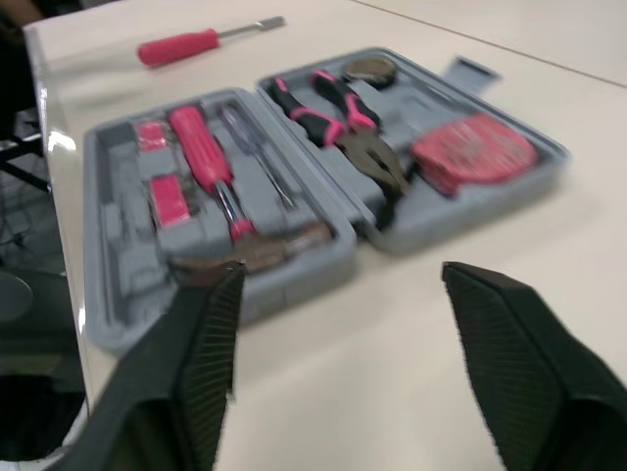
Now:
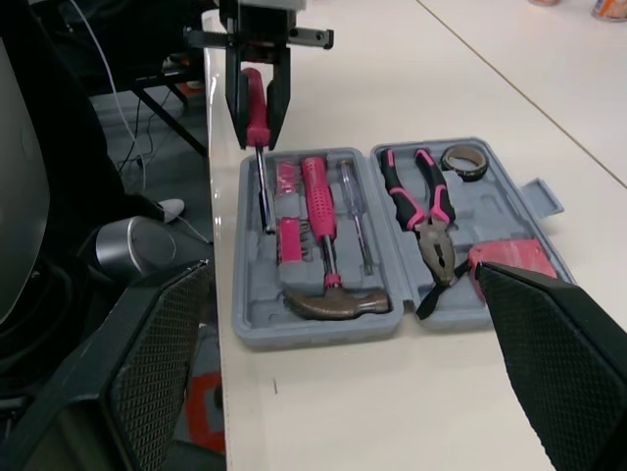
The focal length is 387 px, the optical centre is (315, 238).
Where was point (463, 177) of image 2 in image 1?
[374, 85]
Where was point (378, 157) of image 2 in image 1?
[266, 89]
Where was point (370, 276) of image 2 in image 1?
[294, 210]
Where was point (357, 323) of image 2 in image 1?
[293, 268]
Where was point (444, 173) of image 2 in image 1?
[350, 85]
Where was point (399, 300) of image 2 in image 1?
[343, 221]
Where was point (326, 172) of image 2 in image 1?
[204, 120]
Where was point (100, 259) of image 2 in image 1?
out of view
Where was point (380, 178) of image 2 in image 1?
[275, 106]
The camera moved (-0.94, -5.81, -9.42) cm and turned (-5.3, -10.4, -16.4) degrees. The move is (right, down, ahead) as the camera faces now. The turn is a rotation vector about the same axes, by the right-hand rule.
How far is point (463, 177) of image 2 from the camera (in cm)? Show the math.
Same point in image 1: (374, 85)
Lens distortion: small
Without the rotation = (374, 85) rotated by (5.3, 10.4, 16.4) degrees = (503, 68)
Disparity in y = 68 − 177 = -109 px
Pixels from centre = 68 − 238 = -170 px
Depth = (focal length × move down − pixels from centre × move ahead) ÷ disparity = (387 × (-5.81) − (-170) × (-9.42)) ÷ (-109) = (-2248.47 − 1601.4) ÷ (-109) = -3849.87 ÷ (-109) = 35.3 cm
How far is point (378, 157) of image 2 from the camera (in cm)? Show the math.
Same point in image 1: (266, 89)
Lens distortion: small
Without the rotation = (266, 89) rotated by (5.3, 10.4, 16.4) degrees = (386, 48)
Disparity in y = 48 − 157 = -109 px
Pixels from centre = 48 − 238 = -190 px
Depth = (focal length × move down − pixels from centre × move ahead) ÷ disparity = (387 × (-5.81) − (-190) × (-9.42)) ÷ (-109) = (-2248.47 − 1789.8) ÷ (-109) = -4038.27 ÷ (-109) = 37.0 cm
